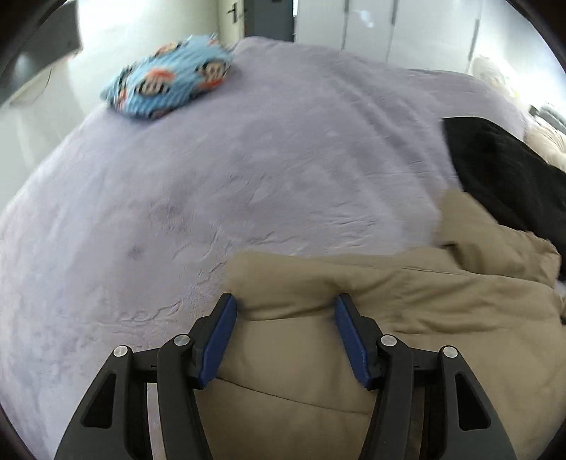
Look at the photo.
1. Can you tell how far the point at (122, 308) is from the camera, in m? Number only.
0.128
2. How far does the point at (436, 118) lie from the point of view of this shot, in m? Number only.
0.355
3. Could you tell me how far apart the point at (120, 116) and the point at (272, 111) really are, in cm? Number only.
36.4
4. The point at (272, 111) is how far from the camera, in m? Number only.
0.310
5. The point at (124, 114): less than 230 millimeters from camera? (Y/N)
N.
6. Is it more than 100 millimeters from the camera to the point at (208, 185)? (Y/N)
Y.
